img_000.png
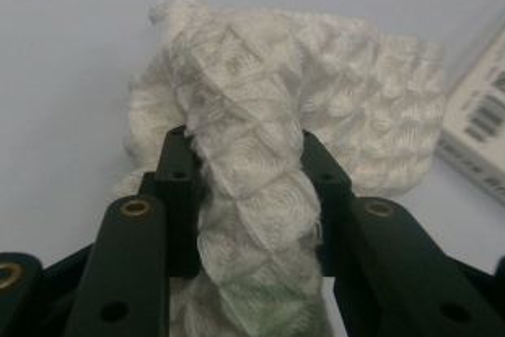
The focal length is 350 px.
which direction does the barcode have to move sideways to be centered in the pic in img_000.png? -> Left
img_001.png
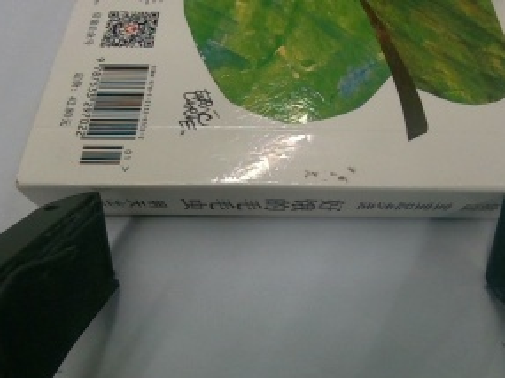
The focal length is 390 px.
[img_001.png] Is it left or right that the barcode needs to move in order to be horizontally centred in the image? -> Right
